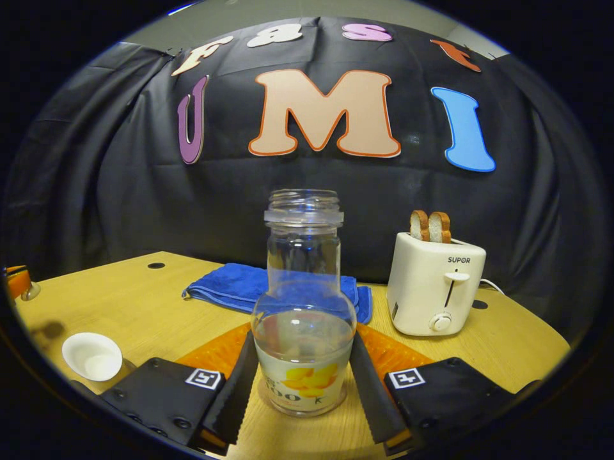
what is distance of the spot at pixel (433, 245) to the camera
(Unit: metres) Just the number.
0.244

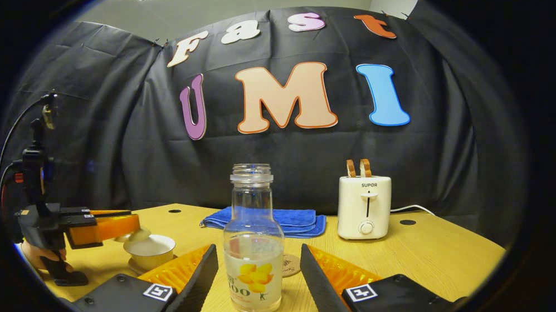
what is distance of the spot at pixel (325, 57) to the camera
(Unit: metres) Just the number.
0.629

